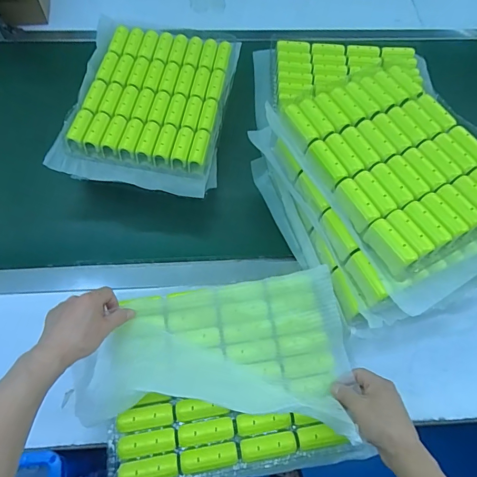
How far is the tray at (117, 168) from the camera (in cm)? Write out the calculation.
Edge pixels: (48, 151), (217, 183)
True size ≈ 35.3 cm
Size in pixels = √((217 - 48)² + (183 - 151)²) = 172 px
Focal length ≈ 380 px
Depth = focal length · true size / size in pixels = 380 · 35.3 / 172 = 78.0 cm
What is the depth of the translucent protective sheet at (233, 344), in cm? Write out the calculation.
Edge pixels: (73, 394), (346, 353)
True size ≈ 39.5 cm
Size in pixels = √((346 - 73)² + (394 - 353)²) = 276 px
Depth = focal length · true size / size in pixels = 380 · 39.5 / 276 = 54.4 cm
